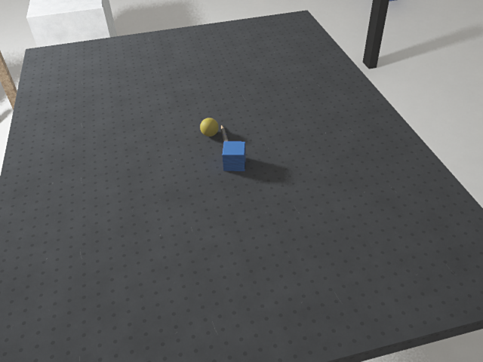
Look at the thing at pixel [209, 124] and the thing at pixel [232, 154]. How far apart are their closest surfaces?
7 cm
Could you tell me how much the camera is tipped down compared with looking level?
43°
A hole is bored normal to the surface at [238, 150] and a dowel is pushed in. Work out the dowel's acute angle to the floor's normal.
0°
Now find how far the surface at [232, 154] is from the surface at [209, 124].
13 cm
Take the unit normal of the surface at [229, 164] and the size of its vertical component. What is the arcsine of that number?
0°
